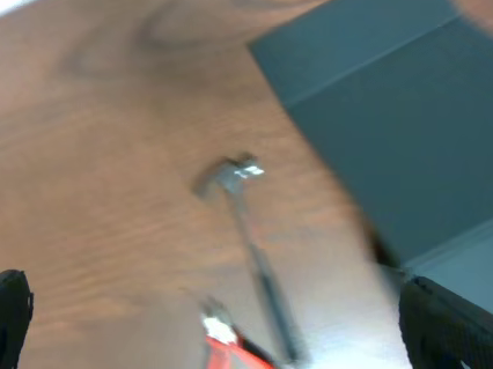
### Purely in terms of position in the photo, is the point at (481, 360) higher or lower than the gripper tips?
Lower

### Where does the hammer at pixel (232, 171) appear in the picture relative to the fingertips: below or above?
Above

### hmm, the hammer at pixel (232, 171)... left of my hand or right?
Right

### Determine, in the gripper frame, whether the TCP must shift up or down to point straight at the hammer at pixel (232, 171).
Down

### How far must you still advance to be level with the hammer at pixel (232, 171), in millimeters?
251mm

